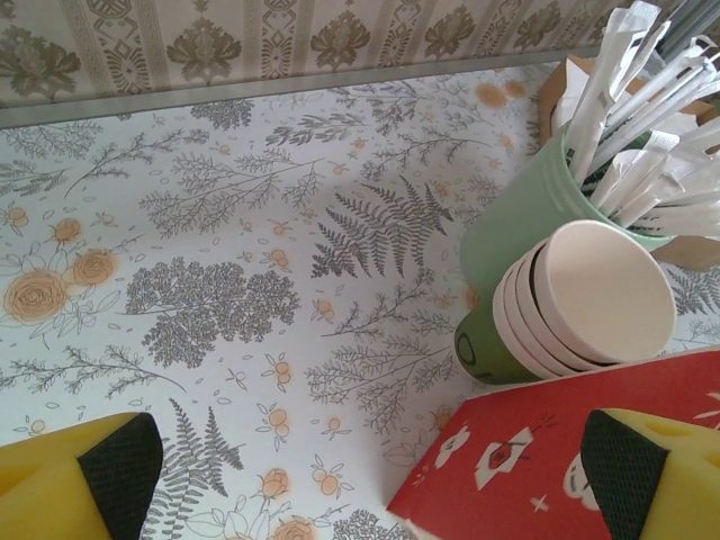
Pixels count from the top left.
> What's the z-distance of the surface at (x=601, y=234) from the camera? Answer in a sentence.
The camera is separated from the surface at (x=601, y=234) by 27.3cm.
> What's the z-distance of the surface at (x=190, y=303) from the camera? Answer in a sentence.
The camera is separated from the surface at (x=190, y=303) by 34.5cm.
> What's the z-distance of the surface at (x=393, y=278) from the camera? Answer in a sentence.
The camera is separated from the surface at (x=393, y=278) by 39.8cm.
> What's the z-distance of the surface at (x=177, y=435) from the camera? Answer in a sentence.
The camera is separated from the surface at (x=177, y=435) by 30.7cm.
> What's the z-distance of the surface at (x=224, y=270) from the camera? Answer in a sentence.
The camera is separated from the surface at (x=224, y=270) by 36.2cm.
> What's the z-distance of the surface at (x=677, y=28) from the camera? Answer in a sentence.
The camera is separated from the surface at (x=677, y=28) by 67.1cm.
